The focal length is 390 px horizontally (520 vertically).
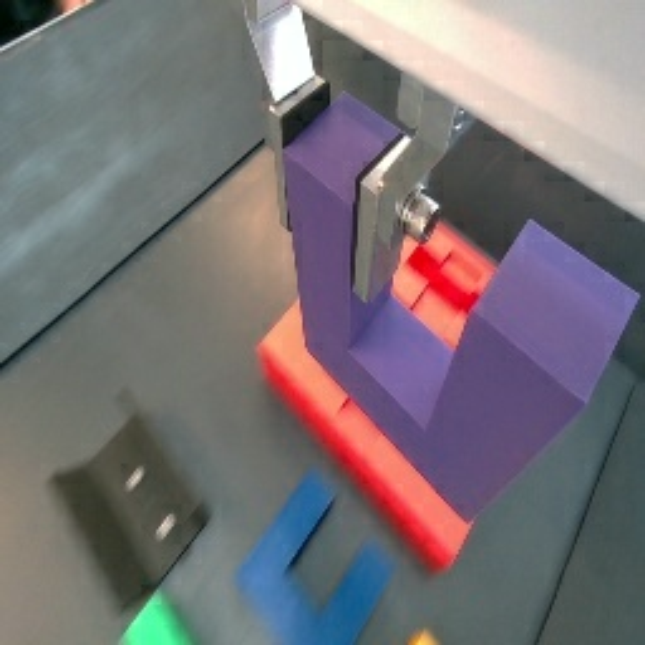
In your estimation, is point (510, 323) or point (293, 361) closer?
point (510, 323)

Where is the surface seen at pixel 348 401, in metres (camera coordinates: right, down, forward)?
(0.033, 0.058, 0.382)

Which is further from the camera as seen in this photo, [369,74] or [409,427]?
[369,74]

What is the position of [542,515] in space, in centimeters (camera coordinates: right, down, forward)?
(22.7, 14.5, 38.9)

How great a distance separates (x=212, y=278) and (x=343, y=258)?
1.273 ft

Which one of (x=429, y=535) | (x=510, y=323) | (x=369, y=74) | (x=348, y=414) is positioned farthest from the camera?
(x=369, y=74)

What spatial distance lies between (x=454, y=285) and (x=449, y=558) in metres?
0.223

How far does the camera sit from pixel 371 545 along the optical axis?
0.348 meters

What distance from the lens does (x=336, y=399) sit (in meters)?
0.376

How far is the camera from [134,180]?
0.502m

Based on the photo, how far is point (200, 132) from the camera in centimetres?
54.6

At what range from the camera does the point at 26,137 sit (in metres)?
0.439

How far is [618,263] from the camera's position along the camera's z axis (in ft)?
1.381

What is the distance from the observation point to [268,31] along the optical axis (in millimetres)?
117

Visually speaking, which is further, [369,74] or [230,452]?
[369,74]

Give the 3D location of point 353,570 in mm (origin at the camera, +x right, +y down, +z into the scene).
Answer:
(34, 162, 339)

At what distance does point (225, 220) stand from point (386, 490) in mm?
340

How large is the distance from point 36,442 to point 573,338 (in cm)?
48.1

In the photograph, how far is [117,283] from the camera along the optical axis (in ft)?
1.604

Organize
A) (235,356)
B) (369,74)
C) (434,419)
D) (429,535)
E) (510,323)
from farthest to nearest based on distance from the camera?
(369,74) → (235,356) → (429,535) → (434,419) → (510,323)

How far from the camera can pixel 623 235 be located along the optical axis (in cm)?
40.9

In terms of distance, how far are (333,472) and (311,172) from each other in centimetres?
31.6

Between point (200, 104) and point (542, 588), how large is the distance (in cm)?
58.7
